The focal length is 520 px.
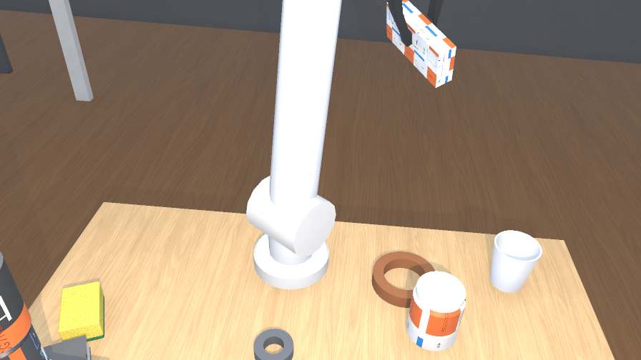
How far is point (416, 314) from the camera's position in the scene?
31.25 inches

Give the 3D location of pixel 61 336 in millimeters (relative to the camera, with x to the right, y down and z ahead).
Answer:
(-398, 241, 792)

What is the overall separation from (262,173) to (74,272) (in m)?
1.343

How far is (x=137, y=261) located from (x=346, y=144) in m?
1.601

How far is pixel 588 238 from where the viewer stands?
196.6cm

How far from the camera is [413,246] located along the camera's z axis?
1.015 meters

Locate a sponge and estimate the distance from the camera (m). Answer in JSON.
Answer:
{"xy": [82, 312], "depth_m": 0.814}

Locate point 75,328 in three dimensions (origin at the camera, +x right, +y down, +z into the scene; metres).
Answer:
(-0.376, 0.228, 0.791)

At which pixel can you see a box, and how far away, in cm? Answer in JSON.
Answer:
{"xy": [424, 45], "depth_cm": 93.5}

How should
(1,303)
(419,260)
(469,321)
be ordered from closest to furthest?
(1,303) → (469,321) → (419,260)

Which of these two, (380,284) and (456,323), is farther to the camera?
(380,284)

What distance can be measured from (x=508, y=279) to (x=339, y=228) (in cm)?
33.5

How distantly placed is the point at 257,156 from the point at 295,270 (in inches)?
58.61

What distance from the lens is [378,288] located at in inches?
35.59

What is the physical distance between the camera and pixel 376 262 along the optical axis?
94.4 cm

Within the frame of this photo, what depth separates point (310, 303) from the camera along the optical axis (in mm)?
891

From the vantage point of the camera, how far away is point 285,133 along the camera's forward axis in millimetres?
781

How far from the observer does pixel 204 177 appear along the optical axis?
7.252 ft

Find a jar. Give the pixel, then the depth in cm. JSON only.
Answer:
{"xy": [436, 311], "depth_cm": 76.6}

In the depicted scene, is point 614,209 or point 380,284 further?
point 614,209
